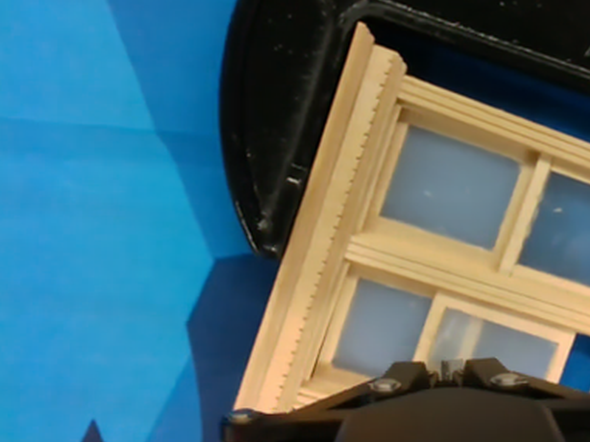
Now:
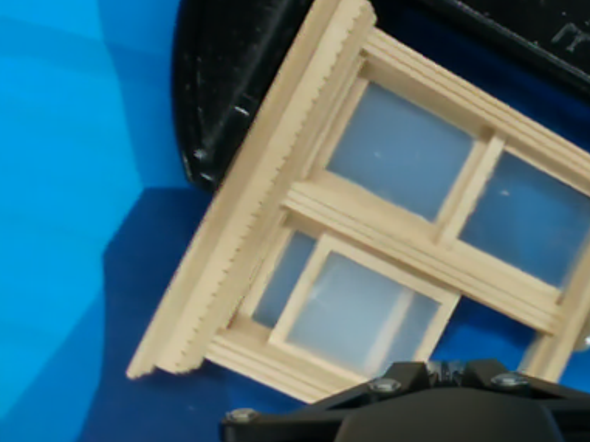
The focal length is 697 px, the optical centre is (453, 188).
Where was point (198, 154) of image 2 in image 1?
[260, 225]
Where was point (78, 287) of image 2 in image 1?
[171, 358]
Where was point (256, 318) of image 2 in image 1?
[335, 364]
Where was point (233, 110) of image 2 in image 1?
[285, 181]
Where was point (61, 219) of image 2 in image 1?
[145, 299]
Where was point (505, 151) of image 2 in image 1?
[552, 172]
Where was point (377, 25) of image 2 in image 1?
[408, 73]
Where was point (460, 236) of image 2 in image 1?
[519, 261]
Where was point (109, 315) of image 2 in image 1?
[203, 380]
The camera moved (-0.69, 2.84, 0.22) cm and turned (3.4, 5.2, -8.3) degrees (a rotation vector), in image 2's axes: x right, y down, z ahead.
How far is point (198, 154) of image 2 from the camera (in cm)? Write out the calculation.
Match in image 1: (260, 225)
Lens distortion: small
Corrected for the turn = (260, 225) rotated by (-3.4, -5.2, 8.3) degrees = (183, 234)
Shift in y = 234 - 154 = 80 px
Pixels from centre = 234 - 188 = 46 px
Depth = (focal length × move down - pixels from centre × move ahead) / shift = (697 × 2.84 - 46 × 0.22) / 80 = (1979.48 - 10.12) / 80 = 1969.36 / 80 = 24.6 cm
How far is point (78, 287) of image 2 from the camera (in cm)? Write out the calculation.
Match in image 1: (171, 358)
Lens distortion: small
Corrected for the turn = (171, 358) rotated by (-3.4, -5.2, 8.3) degrees = (63, 361)
Shift in y = 361 - 287 = 74 px
Pixels from centre = 361 - 188 = 173 px
Depth = (focal length × move down - pixels from centre × move ahead) / shift = (697 × 2.84 - 173 × 0.22) / 74 = (1979.48 - 38.06) / 74 = 1941.42 / 74 = 26.2 cm
